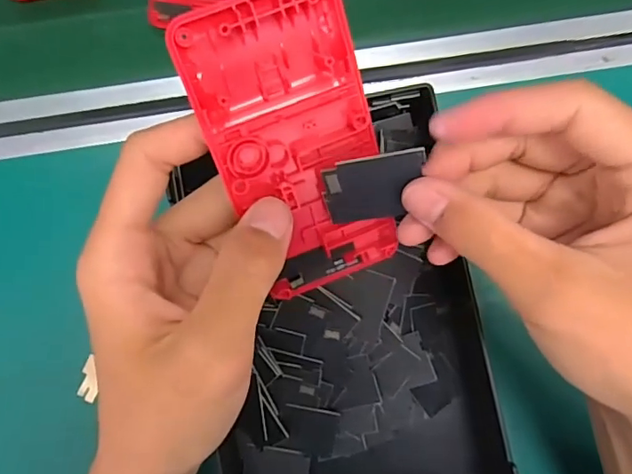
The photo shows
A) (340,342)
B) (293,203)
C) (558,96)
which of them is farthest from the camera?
(340,342)

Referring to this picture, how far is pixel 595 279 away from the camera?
0.566 ft

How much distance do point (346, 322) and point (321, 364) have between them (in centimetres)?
3.0

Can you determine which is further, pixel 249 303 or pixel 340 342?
pixel 340 342

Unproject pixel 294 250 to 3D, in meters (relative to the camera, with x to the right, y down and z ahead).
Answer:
(-0.009, 0.006, 0.215)

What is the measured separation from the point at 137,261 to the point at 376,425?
0.20 m

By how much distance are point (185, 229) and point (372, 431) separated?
19.0 centimetres

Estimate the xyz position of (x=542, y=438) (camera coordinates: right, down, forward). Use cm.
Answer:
(14.5, 12.9, 34.7)

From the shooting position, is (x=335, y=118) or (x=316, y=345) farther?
(x=316, y=345)

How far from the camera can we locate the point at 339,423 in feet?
1.07

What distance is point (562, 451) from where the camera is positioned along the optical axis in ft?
1.13

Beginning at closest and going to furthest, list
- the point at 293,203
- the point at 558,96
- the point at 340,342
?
1. the point at 558,96
2. the point at 293,203
3. the point at 340,342

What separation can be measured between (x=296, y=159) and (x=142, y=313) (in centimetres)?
8.0

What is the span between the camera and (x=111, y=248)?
0.598 ft

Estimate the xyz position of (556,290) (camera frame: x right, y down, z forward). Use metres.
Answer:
(0.080, 0.018, 0.177)

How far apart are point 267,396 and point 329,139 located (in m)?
0.17

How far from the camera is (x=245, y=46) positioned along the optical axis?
182 millimetres

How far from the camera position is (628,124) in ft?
0.57

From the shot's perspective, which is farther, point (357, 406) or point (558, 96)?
point (357, 406)

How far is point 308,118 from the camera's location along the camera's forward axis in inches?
7.67

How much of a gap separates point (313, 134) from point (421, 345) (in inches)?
6.83

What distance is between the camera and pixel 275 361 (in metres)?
0.30

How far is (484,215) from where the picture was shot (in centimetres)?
18.7
